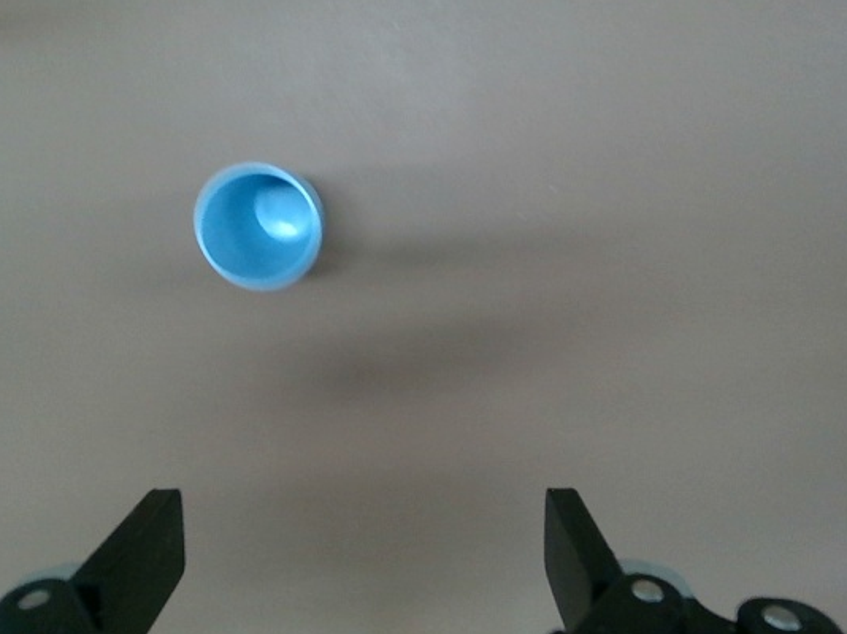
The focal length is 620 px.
### Tell me how far the end effector's fingertips are from the blue cup at (x=257, y=211). Answer in cm. Tell me briefly.
The distance separating the blue cup at (x=257, y=211) from the fingertips is 36.1 centimeters.

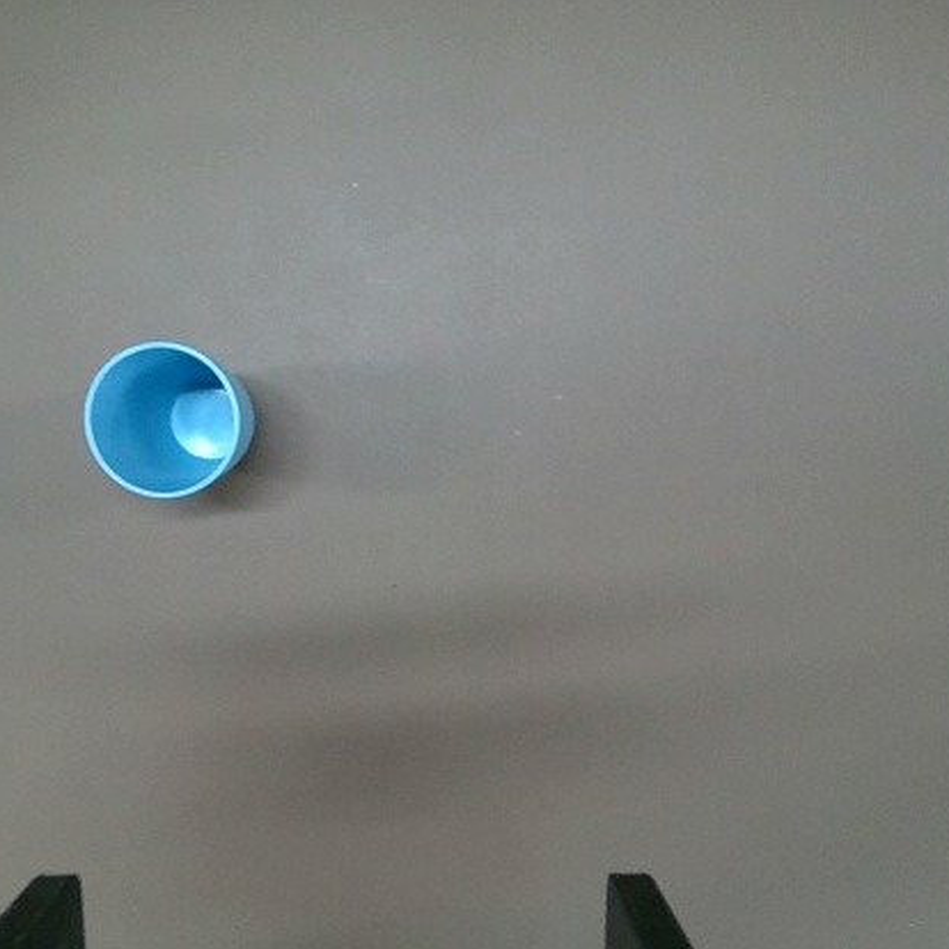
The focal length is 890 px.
### Tell me how far the end effector's fingertips are from the blue cup at (x=170, y=420). Answer in cm. Tell me briefly.
The distance separating the blue cup at (x=170, y=420) from the fingertips is 43.5 centimeters.

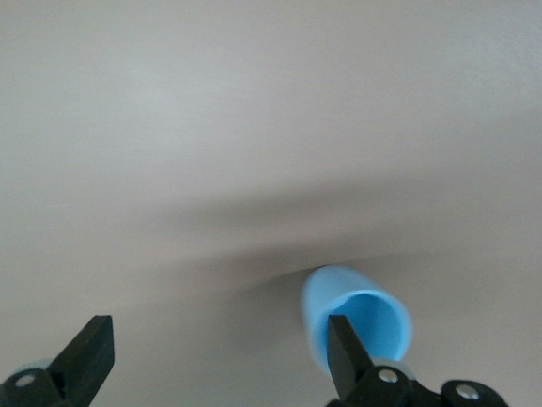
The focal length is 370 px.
### Tell me how far the end effector's fingertips are from the blue cup at (x=336, y=289). Answer in cm. Tell me briefly.
The distance separating the blue cup at (x=336, y=289) from the fingertips is 18.9 centimeters.

